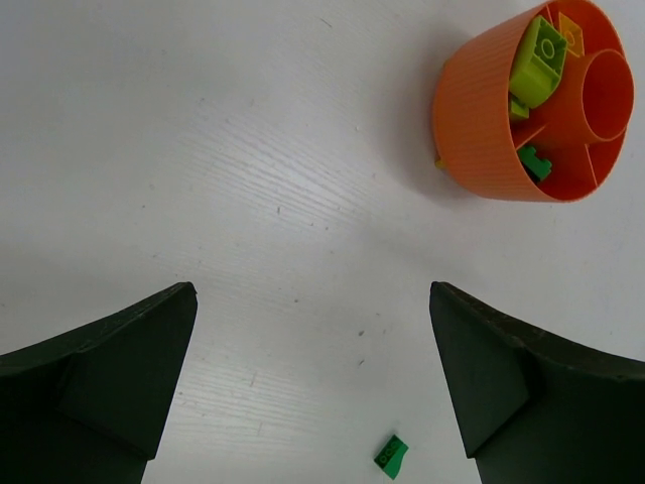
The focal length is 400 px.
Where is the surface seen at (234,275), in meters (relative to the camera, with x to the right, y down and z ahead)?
(-0.067, 0.021, 0.290)

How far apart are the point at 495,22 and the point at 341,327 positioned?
0.323 meters

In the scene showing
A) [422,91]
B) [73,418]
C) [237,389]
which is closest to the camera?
[73,418]

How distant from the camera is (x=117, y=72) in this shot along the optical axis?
0.798 feet

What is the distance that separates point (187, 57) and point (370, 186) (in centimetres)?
16.6

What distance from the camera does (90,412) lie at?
0.279 ft

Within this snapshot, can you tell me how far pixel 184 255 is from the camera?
0.897ft

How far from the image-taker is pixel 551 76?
0.268 meters

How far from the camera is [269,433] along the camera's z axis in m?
0.317

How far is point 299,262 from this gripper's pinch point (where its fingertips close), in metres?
0.164

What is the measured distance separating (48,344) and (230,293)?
0.202 metres

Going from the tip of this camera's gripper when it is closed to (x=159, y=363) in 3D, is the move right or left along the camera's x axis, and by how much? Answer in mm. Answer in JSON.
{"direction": "left", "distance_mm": 45}

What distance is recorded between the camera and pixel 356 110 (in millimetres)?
320

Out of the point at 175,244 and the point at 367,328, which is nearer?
the point at 175,244

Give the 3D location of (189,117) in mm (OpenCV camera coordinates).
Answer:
(-91, -88, 265)

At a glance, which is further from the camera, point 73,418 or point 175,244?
point 175,244

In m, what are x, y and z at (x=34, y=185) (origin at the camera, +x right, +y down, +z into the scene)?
(-0.172, -0.037, 0.231)

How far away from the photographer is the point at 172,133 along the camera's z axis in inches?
10.29

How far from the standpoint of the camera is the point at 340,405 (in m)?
0.345

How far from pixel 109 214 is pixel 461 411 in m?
0.233

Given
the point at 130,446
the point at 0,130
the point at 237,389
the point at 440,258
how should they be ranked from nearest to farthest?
1. the point at 130,446
2. the point at 0,130
3. the point at 237,389
4. the point at 440,258

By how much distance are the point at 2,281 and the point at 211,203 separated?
130 mm

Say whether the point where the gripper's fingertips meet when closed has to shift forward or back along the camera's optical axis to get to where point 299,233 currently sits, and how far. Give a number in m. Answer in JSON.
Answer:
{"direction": "forward", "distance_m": 0.160}

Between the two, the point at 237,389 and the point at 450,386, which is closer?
the point at 450,386

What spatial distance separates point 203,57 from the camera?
264 millimetres

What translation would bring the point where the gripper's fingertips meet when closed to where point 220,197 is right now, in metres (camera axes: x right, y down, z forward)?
(-0.069, -0.052, 0.130)

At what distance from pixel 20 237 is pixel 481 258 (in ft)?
1.247
